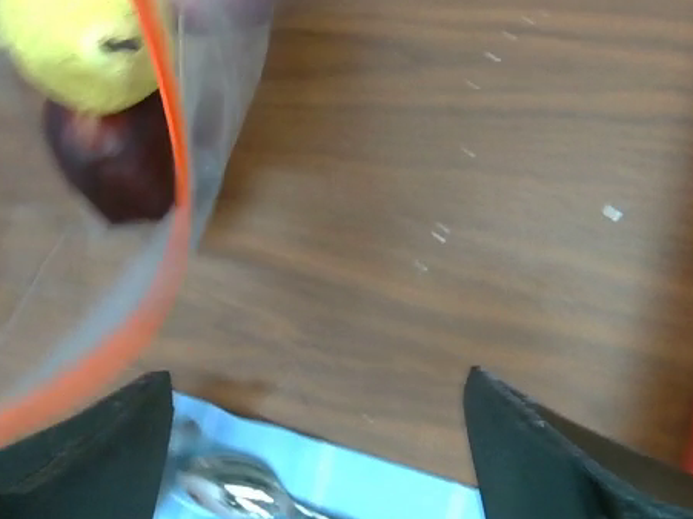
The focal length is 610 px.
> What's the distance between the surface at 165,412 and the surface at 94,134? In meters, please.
about 0.182 meters
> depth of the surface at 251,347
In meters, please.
about 0.385 meters
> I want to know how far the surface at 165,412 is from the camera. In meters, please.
about 0.135 meters
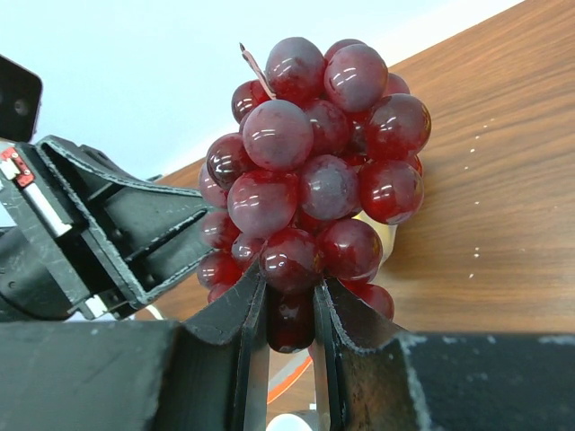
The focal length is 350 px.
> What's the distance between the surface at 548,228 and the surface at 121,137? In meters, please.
about 0.658 meters
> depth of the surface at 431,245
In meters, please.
about 0.363 meters
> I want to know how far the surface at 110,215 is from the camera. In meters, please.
about 0.191 meters
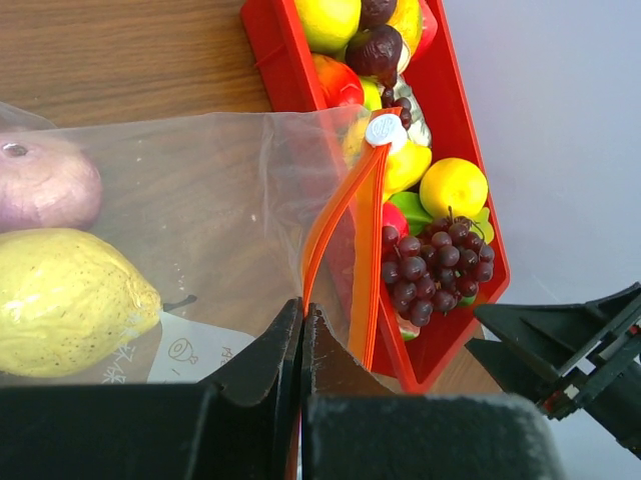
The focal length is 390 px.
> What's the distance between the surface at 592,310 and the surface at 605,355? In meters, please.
about 0.037 meters
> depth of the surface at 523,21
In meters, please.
about 0.517 meters
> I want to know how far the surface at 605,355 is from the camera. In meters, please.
about 0.294 meters
